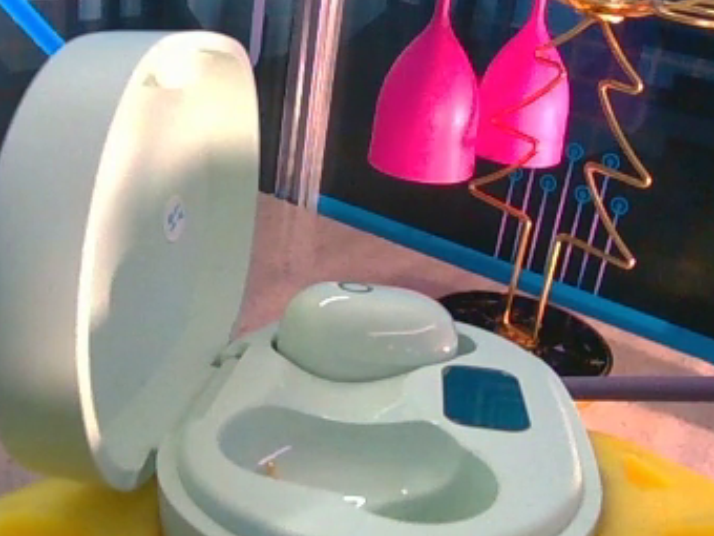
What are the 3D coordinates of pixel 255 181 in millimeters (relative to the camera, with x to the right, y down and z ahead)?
(-14, -12, 109)

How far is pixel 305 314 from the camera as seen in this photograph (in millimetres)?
91

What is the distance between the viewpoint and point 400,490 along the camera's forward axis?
0.070 metres

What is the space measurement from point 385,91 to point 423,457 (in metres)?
0.553

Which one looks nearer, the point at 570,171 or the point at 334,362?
the point at 334,362

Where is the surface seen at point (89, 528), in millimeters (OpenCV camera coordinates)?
(-22, 21, 69)

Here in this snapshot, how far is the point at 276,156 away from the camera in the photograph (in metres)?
0.940

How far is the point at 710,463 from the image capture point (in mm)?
584

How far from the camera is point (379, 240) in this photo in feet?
2.800

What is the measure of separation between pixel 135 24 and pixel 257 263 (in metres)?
0.241

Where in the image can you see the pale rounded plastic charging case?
(389, 516)

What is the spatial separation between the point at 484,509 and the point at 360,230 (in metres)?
0.806

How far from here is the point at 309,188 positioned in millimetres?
948

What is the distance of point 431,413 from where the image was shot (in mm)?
80

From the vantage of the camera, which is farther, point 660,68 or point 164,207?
point 660,68

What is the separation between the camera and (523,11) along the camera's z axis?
76.9 centimetres

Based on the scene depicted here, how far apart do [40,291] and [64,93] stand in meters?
0.016

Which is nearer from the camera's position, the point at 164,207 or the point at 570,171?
the point at 164,207
